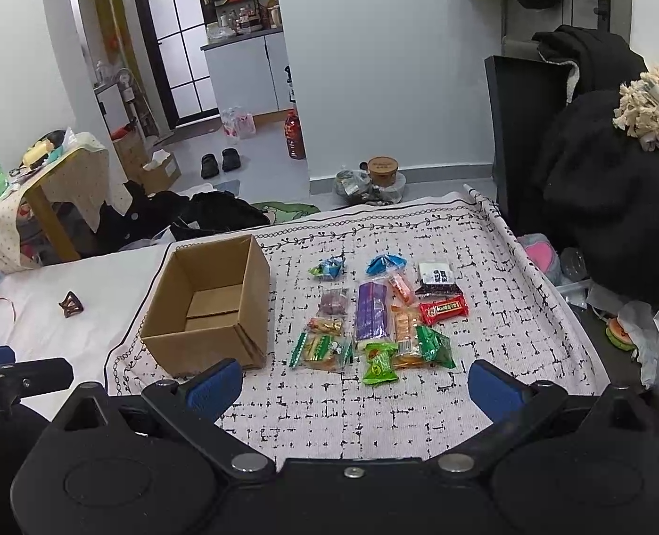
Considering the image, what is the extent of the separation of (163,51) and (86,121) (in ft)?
5.566

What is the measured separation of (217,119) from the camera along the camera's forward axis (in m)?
2.989

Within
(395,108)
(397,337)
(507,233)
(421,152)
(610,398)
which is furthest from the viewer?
(421,152)

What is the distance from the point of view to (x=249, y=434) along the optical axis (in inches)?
15.73

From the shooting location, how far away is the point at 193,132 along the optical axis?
2.908 m

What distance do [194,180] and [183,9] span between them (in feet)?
6.002

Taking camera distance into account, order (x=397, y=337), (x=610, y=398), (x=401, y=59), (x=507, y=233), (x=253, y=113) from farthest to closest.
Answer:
1. (x=253, y=113)
2. (x=401, y=59)
3. (x=507, y=233)
4. (x=397, y=337)
5. (x=610, y=398)

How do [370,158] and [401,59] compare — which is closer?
[401,59]

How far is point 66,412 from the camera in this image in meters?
0.066

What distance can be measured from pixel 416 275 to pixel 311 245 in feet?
0.707

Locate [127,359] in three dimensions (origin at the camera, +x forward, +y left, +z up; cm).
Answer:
(52.1, 35.2, -15.4)

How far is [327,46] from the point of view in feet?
4.191

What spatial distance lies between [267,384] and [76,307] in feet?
1.813

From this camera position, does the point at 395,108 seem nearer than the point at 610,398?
No

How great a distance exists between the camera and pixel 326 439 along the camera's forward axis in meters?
0.380

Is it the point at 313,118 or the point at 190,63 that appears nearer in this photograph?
the point at 313,118

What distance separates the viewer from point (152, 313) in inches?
18.65

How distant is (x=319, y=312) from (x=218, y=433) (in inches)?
18.96

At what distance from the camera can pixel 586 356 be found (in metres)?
0.335

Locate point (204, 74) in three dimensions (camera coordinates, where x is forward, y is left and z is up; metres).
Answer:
(2.769, 1.183, 1.788)

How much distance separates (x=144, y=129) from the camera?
286.3 cm

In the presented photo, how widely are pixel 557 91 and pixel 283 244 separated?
60.7cm

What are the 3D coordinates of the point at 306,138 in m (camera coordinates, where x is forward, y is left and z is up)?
(1.570, 0.113, 0.604)
